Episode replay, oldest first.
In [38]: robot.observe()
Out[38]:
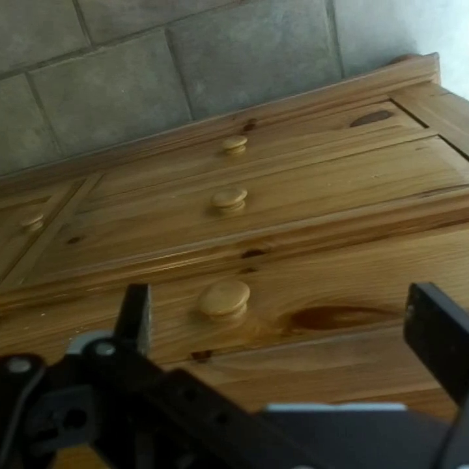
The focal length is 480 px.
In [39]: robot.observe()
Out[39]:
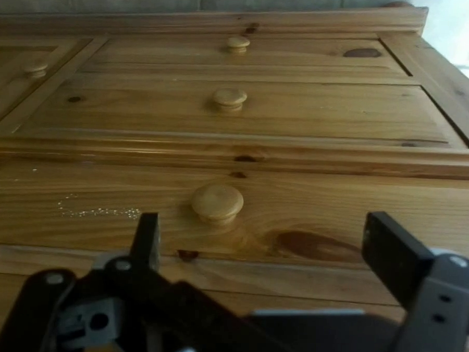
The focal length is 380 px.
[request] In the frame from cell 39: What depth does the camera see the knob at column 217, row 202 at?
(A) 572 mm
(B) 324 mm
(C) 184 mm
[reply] B
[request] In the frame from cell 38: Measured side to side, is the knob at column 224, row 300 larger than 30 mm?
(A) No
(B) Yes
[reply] B
